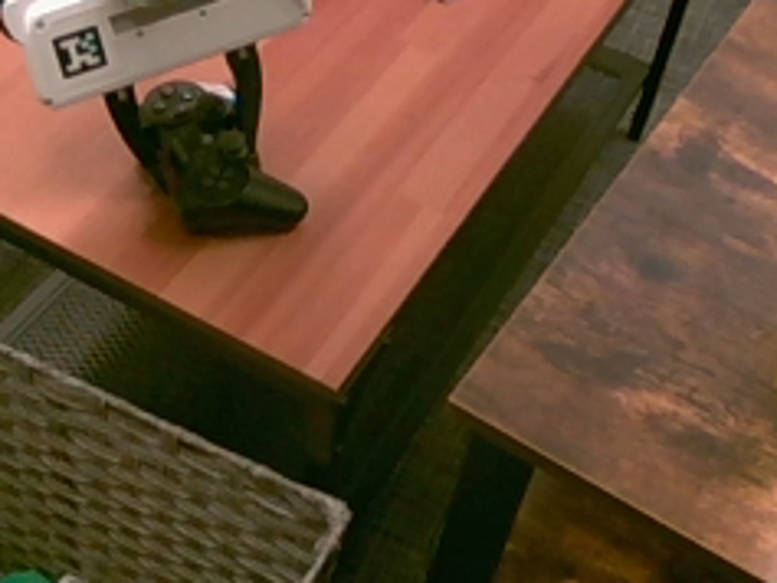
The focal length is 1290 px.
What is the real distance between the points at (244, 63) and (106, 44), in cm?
10.3
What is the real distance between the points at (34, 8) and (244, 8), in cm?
14.1
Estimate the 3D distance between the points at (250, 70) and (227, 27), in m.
0.043
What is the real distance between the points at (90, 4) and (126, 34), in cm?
3.3
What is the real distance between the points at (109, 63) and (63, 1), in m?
0.054
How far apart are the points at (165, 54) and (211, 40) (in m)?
0.033
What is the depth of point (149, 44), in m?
0.870
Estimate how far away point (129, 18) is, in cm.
85.8
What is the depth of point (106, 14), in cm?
85.1
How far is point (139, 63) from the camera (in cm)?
87.5
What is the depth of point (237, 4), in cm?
87.8
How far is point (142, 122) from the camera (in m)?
0.907
